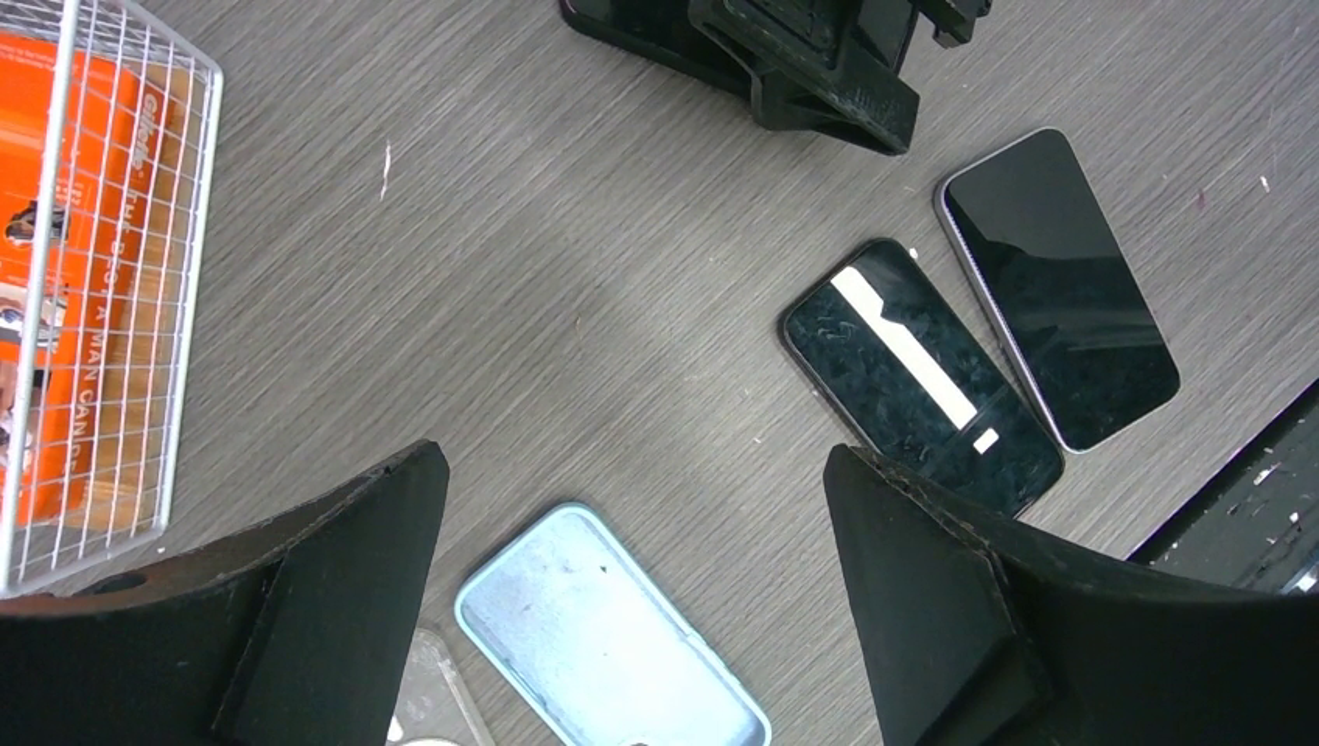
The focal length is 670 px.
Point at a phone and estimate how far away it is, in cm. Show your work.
Pixel: (1028, 229)
Opposite edges: (992, 154), (1124, 427)
Size in the image = √((1124 − 992)² + (427 − 154)²) = 303 px
True size ≈ 14.6 cm
Depth = focal length × true size ÷ size in the image = 670 × 14.6 ÷ 303 = 32.3 cm
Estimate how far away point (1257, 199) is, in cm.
33.2
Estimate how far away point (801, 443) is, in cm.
31.5
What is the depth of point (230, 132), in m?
0.28
